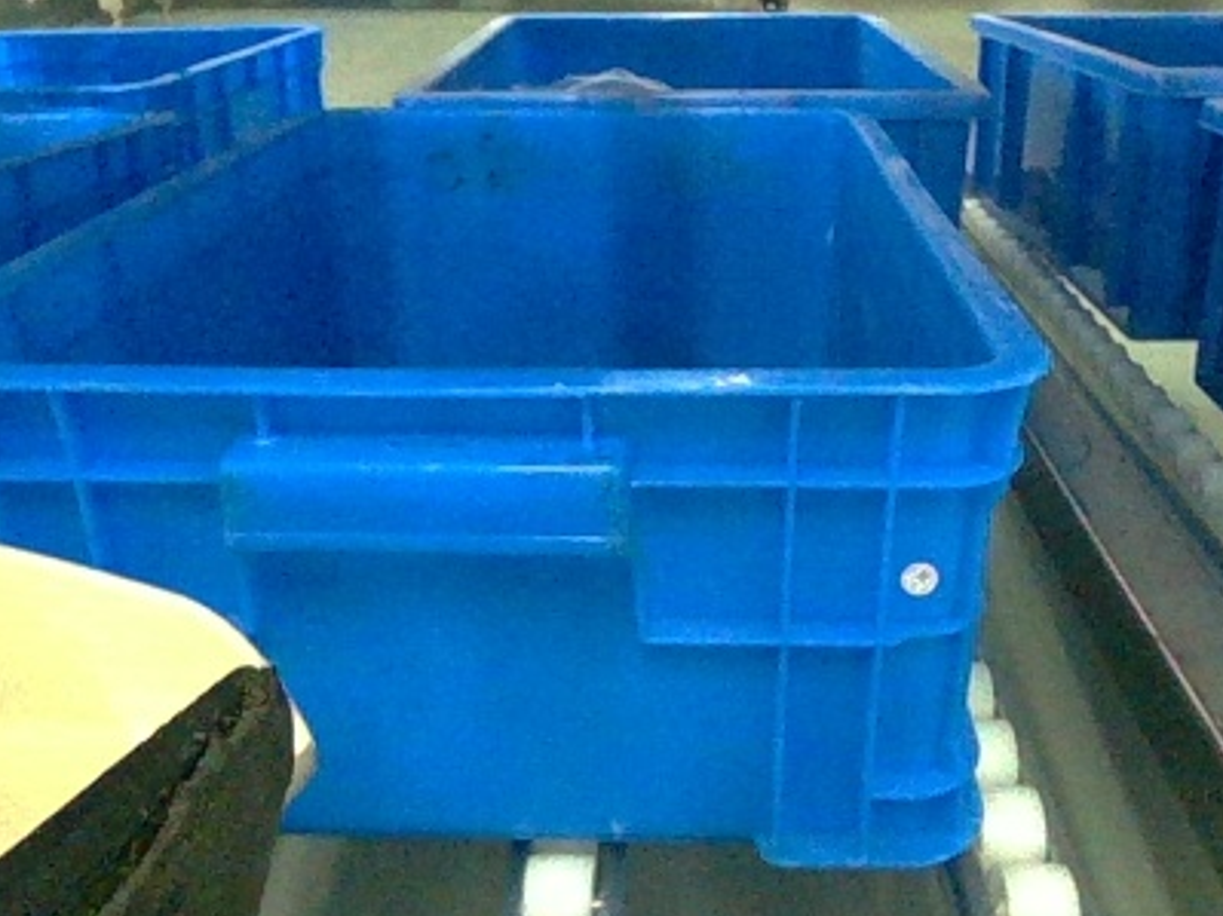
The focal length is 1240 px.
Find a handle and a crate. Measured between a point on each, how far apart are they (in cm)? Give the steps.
Handle: at (298, 494), depth ≈ 31.0 cm
Crate: at (577, 439), depth ≈ 31.4 cm
Offset in the image plane ≈ 7.1 cm
Depth offset = 31.4 - 31.0 = 0.4 cm
Distance = √(offset in the image plane² + depth offset²) = √(7.1² + 0.4²) = 7.1 cm
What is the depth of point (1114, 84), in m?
0.790
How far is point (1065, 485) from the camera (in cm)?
59.3
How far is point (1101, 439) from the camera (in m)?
0.641
